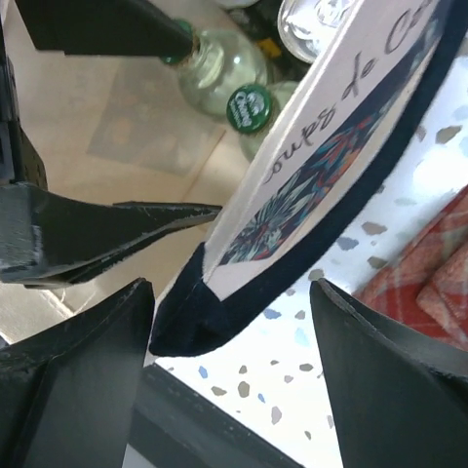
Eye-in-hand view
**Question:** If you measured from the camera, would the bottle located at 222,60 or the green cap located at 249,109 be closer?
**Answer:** green cap

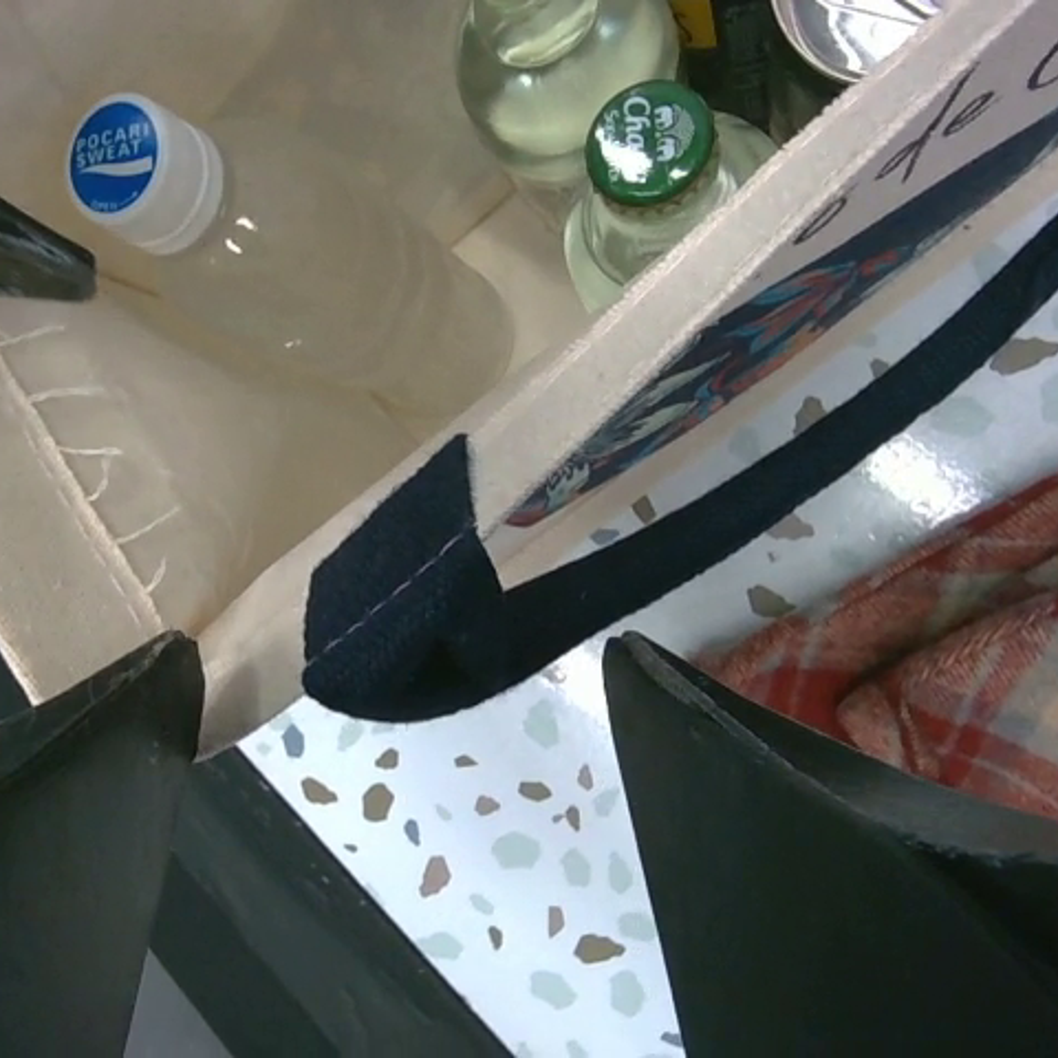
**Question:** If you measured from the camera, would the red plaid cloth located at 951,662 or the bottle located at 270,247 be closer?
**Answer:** bottle

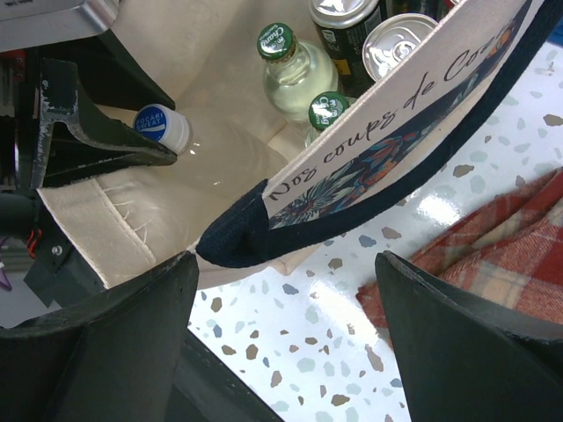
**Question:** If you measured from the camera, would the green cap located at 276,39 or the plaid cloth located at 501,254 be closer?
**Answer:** green cap

